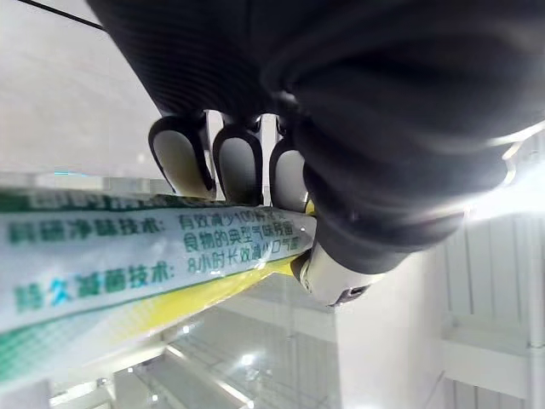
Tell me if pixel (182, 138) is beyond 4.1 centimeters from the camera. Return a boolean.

True

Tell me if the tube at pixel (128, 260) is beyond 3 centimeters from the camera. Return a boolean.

True

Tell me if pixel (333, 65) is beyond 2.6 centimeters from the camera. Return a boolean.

True

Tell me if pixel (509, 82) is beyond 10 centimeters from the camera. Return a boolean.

False

